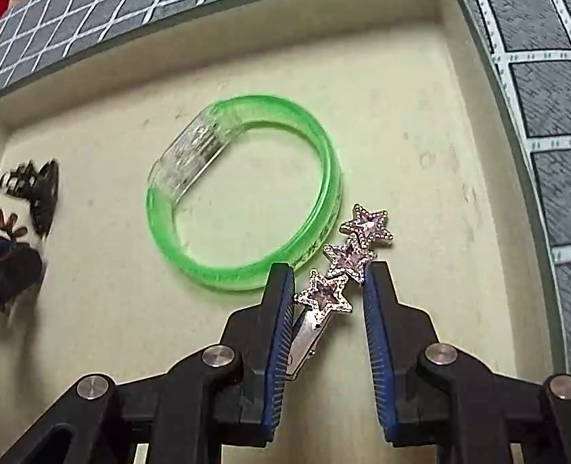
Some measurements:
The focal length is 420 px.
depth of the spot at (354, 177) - 14.8 cm
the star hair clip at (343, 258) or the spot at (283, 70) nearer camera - the star hair clip at (343, 258)
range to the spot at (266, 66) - 17.9 cm
